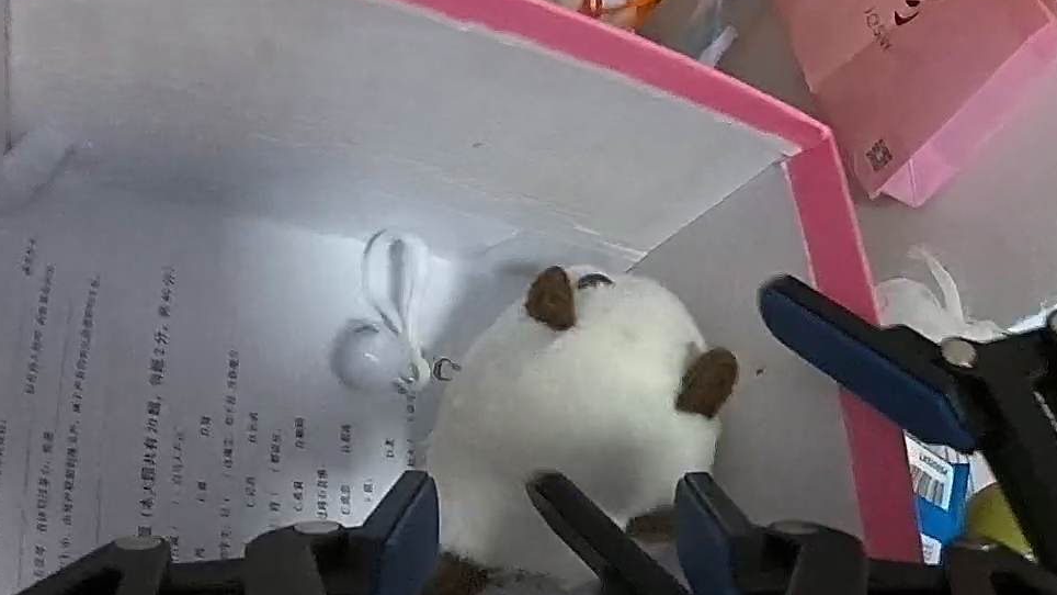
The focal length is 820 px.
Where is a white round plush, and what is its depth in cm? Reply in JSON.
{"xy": [578, 401], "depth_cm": 18.7}
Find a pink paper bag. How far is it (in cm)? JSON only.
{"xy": [924, 24], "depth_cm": 70.0}
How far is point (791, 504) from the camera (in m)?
0.198
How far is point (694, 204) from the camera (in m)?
0.234
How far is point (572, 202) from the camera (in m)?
0.232
